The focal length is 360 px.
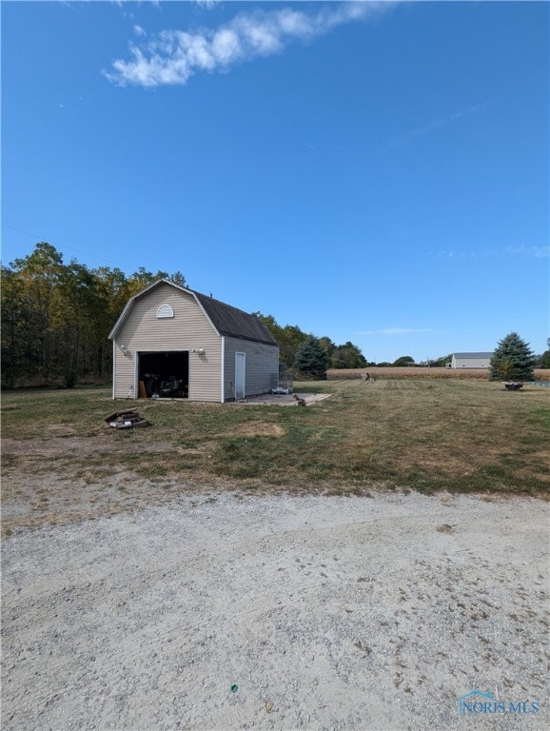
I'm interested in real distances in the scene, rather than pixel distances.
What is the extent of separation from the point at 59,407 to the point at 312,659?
14.5m

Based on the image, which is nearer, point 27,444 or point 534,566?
point 534,566

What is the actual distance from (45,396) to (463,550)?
68.4 ft

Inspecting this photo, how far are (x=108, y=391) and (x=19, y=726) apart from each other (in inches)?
868

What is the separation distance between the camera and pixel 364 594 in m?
2.68

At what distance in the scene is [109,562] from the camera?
3139 mm

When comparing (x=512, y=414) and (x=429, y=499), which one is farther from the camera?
(x=512, y=414)

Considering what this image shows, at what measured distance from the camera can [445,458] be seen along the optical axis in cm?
665

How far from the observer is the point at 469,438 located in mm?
8430

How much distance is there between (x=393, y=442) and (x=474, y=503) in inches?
134

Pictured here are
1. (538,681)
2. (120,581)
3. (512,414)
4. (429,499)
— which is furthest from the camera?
(512,414)

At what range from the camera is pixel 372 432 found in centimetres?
911

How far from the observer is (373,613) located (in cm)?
247

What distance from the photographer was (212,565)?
309cm

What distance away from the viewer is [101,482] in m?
5.33

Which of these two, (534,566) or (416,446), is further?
(416,446)

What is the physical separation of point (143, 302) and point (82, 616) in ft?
52.5

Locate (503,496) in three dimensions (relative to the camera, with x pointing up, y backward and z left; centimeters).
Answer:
(-174, -479, -304)

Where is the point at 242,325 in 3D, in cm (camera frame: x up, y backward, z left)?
(220, -1961, 179)

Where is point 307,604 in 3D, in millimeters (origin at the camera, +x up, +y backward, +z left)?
(-1705, -2568, -234)

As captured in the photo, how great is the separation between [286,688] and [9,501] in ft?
14.0

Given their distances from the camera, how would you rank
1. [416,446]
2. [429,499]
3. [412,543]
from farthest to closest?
[416,446], [429,499], [412,543]

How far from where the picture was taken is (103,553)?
3287 mm
